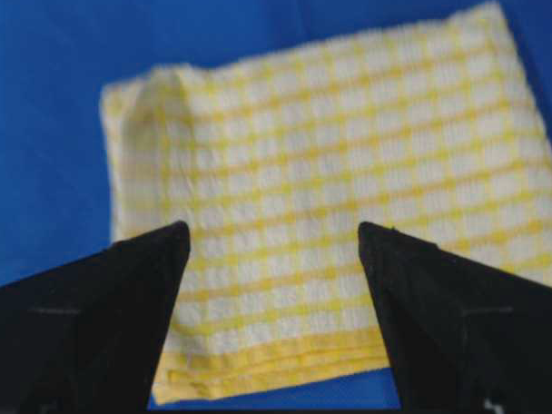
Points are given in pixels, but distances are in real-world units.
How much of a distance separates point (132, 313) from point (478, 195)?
0.178 meters

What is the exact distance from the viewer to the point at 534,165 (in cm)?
24.2

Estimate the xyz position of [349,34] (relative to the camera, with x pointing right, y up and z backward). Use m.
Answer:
(0.036, 0.085, -0.292)

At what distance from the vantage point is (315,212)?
251 millimetres

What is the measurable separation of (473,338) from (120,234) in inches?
7.61

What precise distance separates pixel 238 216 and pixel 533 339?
18.2 cm

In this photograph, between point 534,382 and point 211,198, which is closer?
point 534,382

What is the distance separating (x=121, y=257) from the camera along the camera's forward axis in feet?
0.377

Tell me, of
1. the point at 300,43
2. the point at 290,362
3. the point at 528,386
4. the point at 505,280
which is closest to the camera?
the point at 528,386

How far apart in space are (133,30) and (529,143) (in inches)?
8.02

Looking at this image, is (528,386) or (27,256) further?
(27,256)

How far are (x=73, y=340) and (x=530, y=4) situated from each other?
0.909 feet

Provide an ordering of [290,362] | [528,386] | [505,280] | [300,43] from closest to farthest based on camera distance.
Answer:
[528,386] → [505,280] → [290,362] → [300,43]

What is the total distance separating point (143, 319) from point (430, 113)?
0.587 feet

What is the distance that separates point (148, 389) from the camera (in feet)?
0.400

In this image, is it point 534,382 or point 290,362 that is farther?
point 290,362

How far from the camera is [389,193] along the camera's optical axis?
9.84 inches

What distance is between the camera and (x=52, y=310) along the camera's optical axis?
0.087 metres

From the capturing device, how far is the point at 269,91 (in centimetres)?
27.3

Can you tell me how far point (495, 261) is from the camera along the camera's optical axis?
0.235 m

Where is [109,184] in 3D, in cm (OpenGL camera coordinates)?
(-7.9, 1.0, -27.9)

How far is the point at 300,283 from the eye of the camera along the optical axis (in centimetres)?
23.9

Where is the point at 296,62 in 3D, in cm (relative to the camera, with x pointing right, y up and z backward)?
(1.0, 6.7, -27.6)
